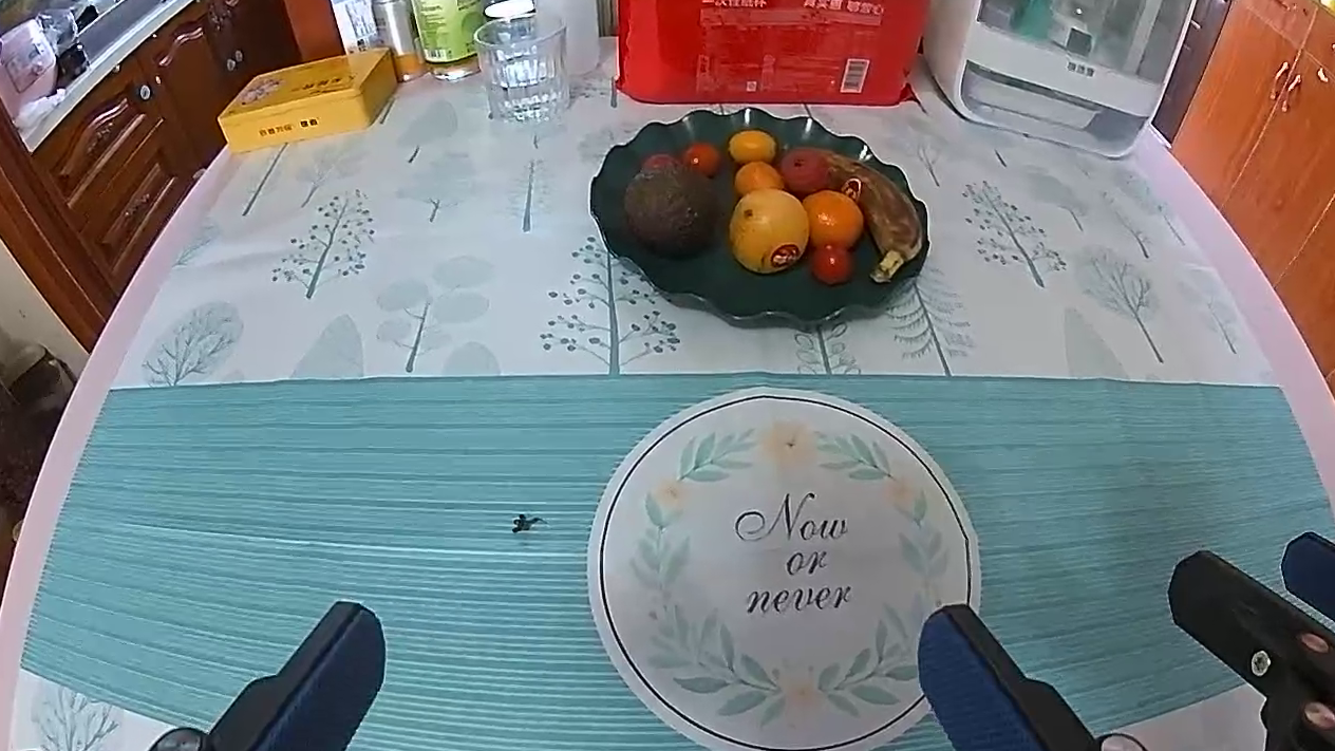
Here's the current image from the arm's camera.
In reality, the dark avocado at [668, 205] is 59mm wide.
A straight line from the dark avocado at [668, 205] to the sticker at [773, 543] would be 211mm long.
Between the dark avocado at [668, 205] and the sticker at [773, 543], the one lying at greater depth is the dark avocado.
